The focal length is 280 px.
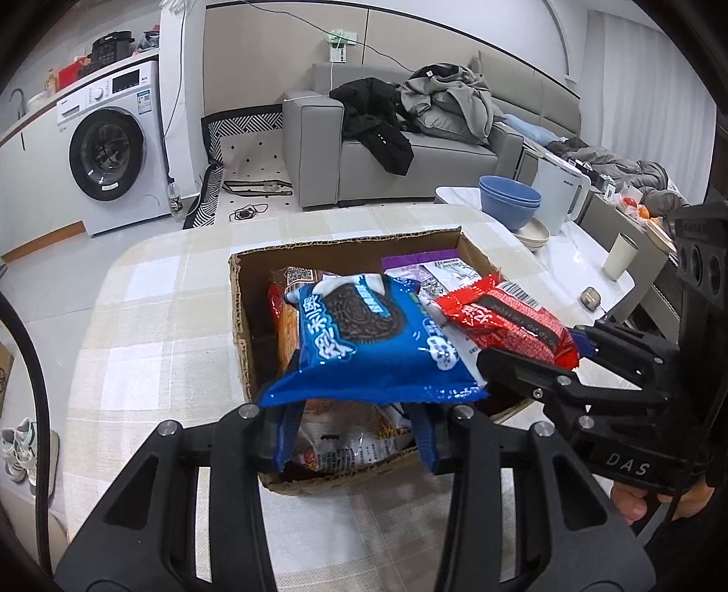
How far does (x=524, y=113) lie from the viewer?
7.764 feet

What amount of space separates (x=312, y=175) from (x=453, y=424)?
133.0 cm

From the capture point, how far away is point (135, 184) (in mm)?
1231

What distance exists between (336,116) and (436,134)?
1.085 m

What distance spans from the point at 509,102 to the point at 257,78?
260.7cm

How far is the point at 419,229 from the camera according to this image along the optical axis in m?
0.515

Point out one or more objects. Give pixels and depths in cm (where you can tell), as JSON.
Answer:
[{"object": "white kettle", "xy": [559, 195], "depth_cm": 84.2}, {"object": "blue cookie pack", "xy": [364, 337]}, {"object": "pale cup", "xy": [621, 254]}, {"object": "washing machine", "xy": [113, 150]}, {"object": "red snack pack", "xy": [500, 323]}, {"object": "brown cardboard box", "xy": [345, 248], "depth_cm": 26.9}]

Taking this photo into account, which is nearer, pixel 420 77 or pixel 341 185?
pixel 341 185

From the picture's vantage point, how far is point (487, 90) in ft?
5.751

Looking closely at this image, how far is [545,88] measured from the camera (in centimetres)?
222.8

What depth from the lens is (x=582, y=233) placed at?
3.458 ft

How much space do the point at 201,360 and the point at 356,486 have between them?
0.777 feet

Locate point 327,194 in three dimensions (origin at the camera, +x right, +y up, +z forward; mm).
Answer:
(-157, 479, 1335)

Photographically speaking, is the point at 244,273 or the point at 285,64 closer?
the point at 244,273

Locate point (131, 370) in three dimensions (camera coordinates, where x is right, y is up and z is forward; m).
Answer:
(-0.306, -0.107, 0.273)

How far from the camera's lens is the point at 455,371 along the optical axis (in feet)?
0.247

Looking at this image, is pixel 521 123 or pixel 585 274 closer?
pixel 585 274

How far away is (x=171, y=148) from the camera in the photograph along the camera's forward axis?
46.95 inches
